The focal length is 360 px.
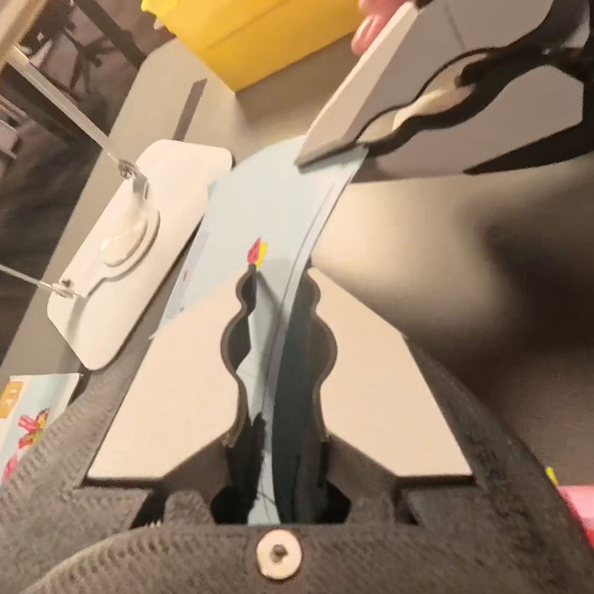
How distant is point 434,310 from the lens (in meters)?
0.184

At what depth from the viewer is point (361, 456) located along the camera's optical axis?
0.067 m

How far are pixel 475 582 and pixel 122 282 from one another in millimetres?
338

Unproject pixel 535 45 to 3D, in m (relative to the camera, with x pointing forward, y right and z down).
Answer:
(0.138, 0.085, -0.091)

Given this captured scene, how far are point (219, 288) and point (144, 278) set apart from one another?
224mm

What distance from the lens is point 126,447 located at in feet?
0.218

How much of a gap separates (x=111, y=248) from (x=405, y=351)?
33.0 cm

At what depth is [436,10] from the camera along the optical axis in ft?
0.383

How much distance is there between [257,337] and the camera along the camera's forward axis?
0.459 feet

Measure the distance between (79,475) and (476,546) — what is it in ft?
0.214

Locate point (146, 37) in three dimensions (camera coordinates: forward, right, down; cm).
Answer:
(254.3, -105.5, -180.0)

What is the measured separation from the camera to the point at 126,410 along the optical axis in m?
0.073

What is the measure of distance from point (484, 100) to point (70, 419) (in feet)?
0.527

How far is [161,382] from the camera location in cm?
8.1

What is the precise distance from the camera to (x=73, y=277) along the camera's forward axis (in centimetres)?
37.5

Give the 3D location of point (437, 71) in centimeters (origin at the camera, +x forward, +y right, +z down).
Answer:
(12.7, 4.7, -7.6)

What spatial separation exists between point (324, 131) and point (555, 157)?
3.50 inches

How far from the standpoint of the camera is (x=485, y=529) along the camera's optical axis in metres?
0.057
